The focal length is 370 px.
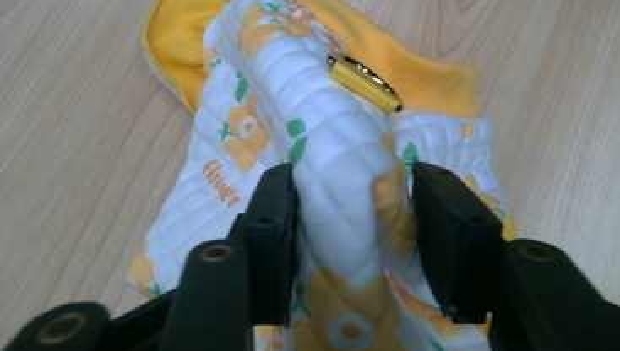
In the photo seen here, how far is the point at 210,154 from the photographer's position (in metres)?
0.152

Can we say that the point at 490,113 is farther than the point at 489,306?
Yes

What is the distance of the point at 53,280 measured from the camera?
6.79 inches

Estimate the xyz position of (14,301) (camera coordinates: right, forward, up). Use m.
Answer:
(-0.137, 0.172, -0.058)

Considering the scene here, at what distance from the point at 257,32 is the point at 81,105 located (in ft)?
0.411

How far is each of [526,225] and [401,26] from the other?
0.116m

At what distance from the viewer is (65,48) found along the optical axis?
191 mm

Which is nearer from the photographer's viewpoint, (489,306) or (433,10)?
(489,306)

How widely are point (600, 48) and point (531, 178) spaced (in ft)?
0.260

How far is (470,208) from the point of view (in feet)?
0.248

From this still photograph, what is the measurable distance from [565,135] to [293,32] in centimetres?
15.0

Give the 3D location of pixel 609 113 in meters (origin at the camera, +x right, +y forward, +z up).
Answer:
(0.149, 0.177, 0.031)

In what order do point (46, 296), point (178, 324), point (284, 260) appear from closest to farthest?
point (178, 324), point (284, 260), point (46, 296)

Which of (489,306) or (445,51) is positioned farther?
(445,51)

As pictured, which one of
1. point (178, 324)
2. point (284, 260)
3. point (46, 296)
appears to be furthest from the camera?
point (46, 296)

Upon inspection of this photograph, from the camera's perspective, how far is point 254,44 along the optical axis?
108mm

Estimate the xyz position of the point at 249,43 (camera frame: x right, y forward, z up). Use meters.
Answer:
(-0.018, 0.111, 0.040)

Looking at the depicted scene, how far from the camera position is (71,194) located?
0.179 meters

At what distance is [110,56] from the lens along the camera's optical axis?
0.622 feet

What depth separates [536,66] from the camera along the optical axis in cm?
18.2

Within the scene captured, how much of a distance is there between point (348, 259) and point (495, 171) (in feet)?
0.437

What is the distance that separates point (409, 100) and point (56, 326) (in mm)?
129

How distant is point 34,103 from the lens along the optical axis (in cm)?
18.7
